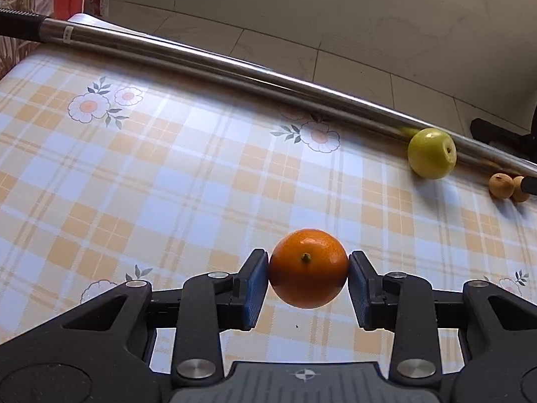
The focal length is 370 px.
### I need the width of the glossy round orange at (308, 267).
1 inch

